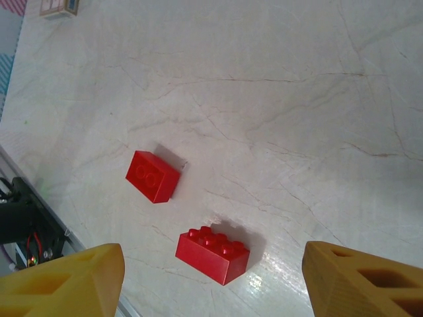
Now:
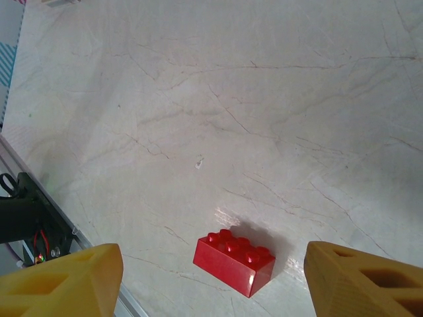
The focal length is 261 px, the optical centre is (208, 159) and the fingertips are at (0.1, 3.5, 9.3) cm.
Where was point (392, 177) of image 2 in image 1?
[346, 177]
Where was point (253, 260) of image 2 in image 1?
[227, 252]
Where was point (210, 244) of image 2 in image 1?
[190, 239]
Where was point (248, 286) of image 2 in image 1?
[223, 275]
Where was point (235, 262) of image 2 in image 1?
[212, 254]
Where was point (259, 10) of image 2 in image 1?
[236, 30]
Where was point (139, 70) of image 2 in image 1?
[130, 81]
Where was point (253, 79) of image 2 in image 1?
[230, 90]
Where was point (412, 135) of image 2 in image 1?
[361, 140]
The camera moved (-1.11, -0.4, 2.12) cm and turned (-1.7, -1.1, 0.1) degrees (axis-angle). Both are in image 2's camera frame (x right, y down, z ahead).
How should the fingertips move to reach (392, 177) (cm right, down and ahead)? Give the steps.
In image 1: (346, 177)
Lens distortion: small
Without the rotation = (346, 177) rotated by (1.7, 1.1, -0.1) degrees = (352, 169)
Parallax in x = 352 - 392 = -40 px
Pixels from centre = 352 - 208 = 144 px
Depth = (focal length * move right - pixels from centre * move ahead) / parallax = (261 * (-1.11) - 144 * 2.12) / (-40) = (-289.71 - 305.28) / (-40) = -594.99 / (-40) = 14.9 cm
Right of the camera: about 10.7 cm
Down from the camera: about 1.1 cm
Offset = (right, down, depth) - fingertips = (10.7, 1.1, 14.9) - (0.1, 3.5, 9.3) = (10.6, -2.4, 5.6) cm
Is that point where the fingertips would close? no
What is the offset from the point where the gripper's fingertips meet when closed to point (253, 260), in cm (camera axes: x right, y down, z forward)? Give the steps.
In image 1: (227, 252)
Lens distortion: small
Without the rotation = (227, 252) rotated by (1.7, 1.1, -0.1) degrees = (232, 243)
Parallax in x = 232 - 253 = -21 px
Pixels from centre = 232 - 208 = 24 px
Depth = (focal length * move right - pixels from centre * move ahead) / parallax = (261 * (-1.11) - 24 * 2.12) / (-21) = (-289.71 - 50.88) / (-21) = -340.59 / (-21) = 16.2 cm
Right of the camera = (x - centre x) * depth / focal length = (253 - 208) * 16.2 / 261 = 2.8 cm
Down from the camera = (y - centre y) * depth / focal length = (260 - 159) * 16.2 / 261 = 6.3 cm
Offset = (right, down, depth) - fingertips = (2.8, 6.3, 16.2) - (0.1, 3.5, 9.3) = (2.7, 2.8, 6.9) cm
Is that point where the fingertips would close? no
